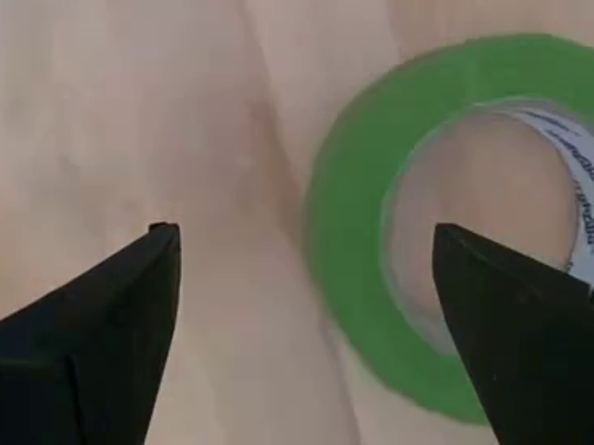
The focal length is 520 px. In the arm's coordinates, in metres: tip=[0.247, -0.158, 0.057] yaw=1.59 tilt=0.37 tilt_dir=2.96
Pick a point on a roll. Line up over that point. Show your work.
Roll: at (493, 211)
Where the gripper would land: (280, 220)
Gap right in the image ≈ 0.076 m
Gap up in the image ≈ 0.002 m
Image right, in the arm's axes = (cos(yaw), sin(yaw)) = (cos(1.59), sin(1.59)) = (-0.019, 1.000)
Image up, in the arm's axes = (-sin(yaw), cos(yaw)) = (-1.000, -0.019)
Move = gap right * image right + gap up * image up = 0.076 * (-0.019, 1.000) + 0.002 * (-1.000, -0.019) = (-0.003, 0.076) m
Goal = tip + move = (0.247, -0.158) + (-0.003, 0.076) = (0.244, -0.082) m
Distance to move = sqrt((-0.003)^2 + 0.076^2) = 0.076 m
Lined up to begin with (within 0.02 m)? 0.076 >= 0.02, so no
